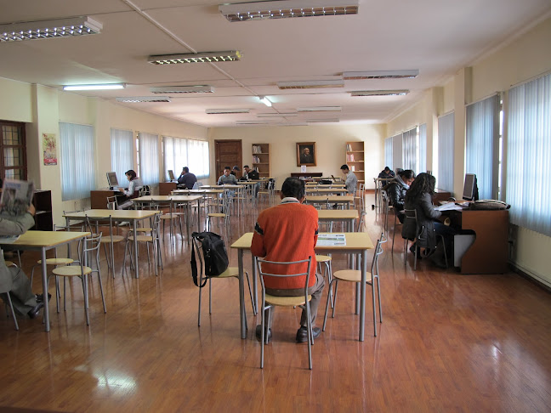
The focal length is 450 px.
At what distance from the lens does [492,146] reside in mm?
6000

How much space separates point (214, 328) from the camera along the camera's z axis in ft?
12.1

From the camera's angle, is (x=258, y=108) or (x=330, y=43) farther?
(x=258, y=108)

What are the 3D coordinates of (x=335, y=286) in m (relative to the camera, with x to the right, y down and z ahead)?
(0.57, 0.77, 4.27)

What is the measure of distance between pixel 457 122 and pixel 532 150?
2728 millimetres

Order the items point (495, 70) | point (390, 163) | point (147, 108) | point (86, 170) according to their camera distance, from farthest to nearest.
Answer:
point (390, 163) → point (147, 108) → point (86, 170) → point (495, 70)

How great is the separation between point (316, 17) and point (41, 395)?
402 cm

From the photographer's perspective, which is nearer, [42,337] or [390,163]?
[42,337]

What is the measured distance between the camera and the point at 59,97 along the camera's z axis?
360 inches

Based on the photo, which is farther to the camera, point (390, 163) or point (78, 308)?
point (390, 163)

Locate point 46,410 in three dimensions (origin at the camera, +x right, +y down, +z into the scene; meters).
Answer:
(-1.29, 1.15, 2.52)

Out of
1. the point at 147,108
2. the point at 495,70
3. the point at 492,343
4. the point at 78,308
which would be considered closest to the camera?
the point at 492,343

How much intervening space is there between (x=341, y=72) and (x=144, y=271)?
4.46 metres

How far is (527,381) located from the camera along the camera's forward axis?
108 inches

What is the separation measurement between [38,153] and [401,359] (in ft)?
25.7

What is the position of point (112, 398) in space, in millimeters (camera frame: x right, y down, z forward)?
(-957, 1132, 2621)

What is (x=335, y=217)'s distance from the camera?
16.0 ft

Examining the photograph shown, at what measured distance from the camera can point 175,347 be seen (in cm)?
333

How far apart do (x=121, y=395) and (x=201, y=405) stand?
0.52m

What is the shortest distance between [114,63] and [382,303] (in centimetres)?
506

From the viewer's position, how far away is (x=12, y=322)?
3910 mm

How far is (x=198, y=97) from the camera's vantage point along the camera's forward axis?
32.6 feet

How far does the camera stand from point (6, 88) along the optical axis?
25.5 ft
